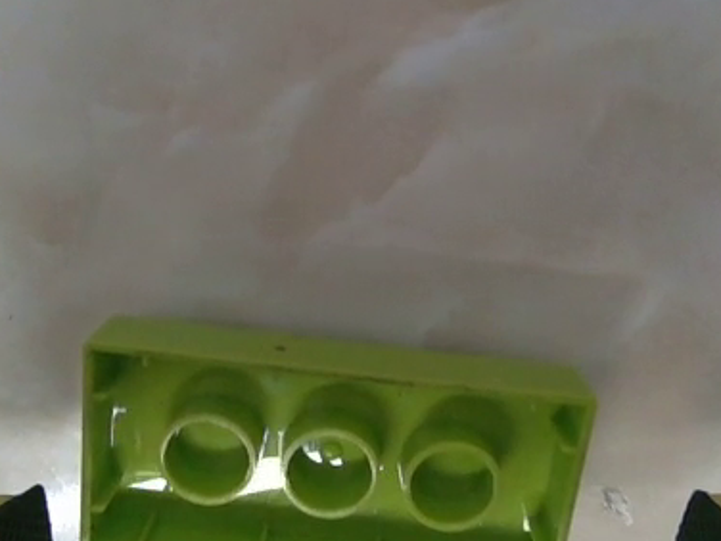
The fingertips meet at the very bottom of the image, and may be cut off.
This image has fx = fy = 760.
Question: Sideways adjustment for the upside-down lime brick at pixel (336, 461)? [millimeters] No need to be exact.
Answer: 3 millimeters to the left

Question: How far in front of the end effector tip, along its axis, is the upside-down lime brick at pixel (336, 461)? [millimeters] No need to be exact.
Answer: Approximately 14 millimeters

